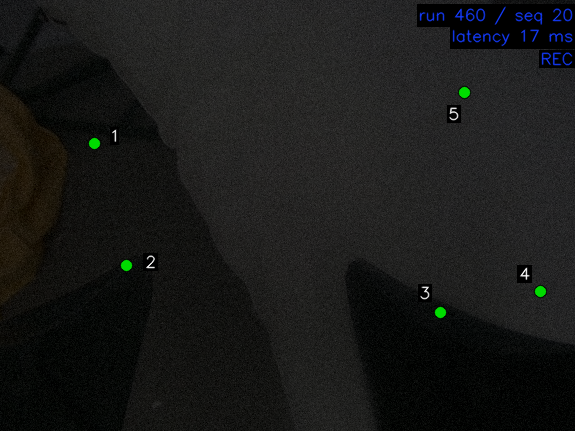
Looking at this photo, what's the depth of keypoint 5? 9.1 inches
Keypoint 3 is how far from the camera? 3.7 inches
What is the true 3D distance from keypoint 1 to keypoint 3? 20.8 inches
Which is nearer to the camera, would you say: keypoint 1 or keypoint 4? keypoint 4
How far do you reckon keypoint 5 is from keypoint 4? 4.5 inches
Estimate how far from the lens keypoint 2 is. 5.0 inches
